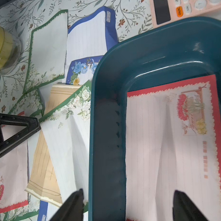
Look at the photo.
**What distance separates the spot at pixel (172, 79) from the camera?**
approximately 217 mm

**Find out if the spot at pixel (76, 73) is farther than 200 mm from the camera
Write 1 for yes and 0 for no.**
1

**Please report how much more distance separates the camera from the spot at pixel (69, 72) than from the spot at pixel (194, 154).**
approximately 149 mm

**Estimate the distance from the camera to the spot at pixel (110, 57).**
approximately 211 mm

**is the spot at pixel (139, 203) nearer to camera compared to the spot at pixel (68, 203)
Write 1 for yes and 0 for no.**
0

